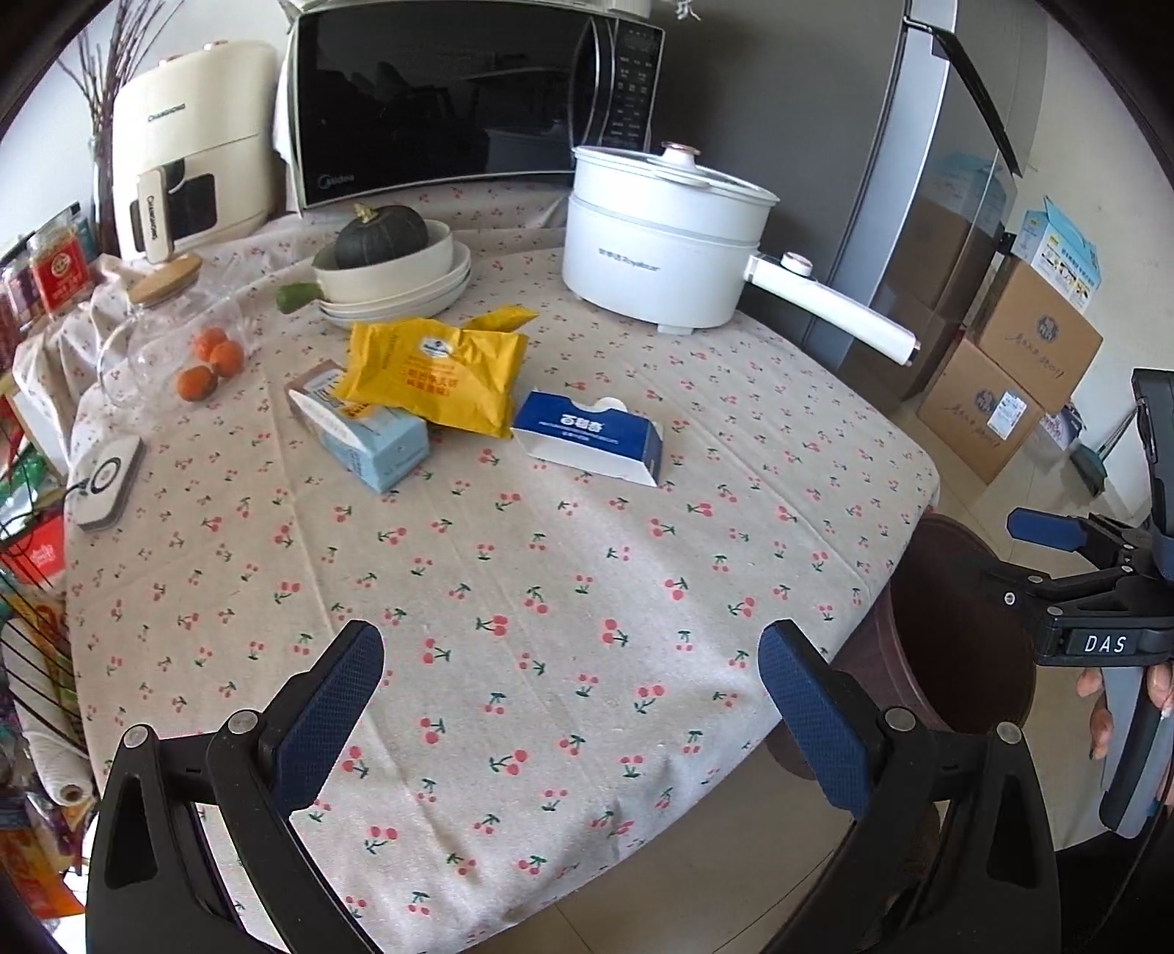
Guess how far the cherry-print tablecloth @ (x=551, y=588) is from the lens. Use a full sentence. The distance between the lens and the cherry-print tablecloth @ (x=551, y=588) is 25.6 cm.
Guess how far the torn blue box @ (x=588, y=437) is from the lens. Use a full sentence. The distance between the lens and the torn blue box @ (x=588, y=437) is 29.7 cm.
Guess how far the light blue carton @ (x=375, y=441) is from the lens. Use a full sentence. The distance between the lens and the light blue carton @ (x=375, y=441) is 26.4 cm.
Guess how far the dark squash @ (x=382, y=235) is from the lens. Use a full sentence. The distance between the lens and the dark squash @ (x=382, y=235) is 35.7 cm.
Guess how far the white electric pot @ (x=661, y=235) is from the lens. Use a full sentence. The distance between the lens and the white electric pot @ (x=661, y=235) is 37.6 cm.
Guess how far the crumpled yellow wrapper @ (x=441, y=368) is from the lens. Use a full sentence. The distance between the lens and the crumpled yellow wrapper @ (x=441, y=368) is 29.3 cm.
